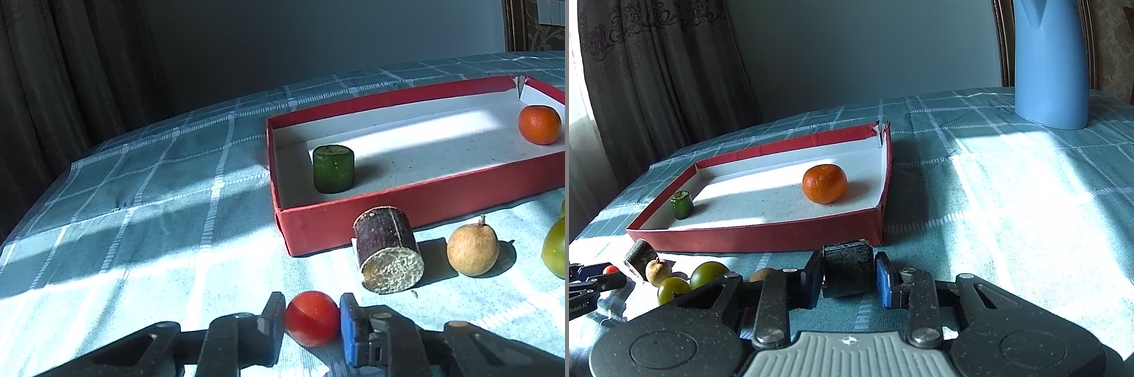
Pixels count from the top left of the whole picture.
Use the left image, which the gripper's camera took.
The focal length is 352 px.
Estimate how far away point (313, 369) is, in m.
0.146
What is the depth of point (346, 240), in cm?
21.1
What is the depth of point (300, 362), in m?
0.150
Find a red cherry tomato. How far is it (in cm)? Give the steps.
Location: (313, 318)
Opposite edges: (313, 290), (313, 348)
Span in the image = 348 − 290 = 58 px
True span ≈ 2.5 cm
Distance from the camera = focal length × true span / span in the image = 352 × 2.5 / 58 = 15.2 cm
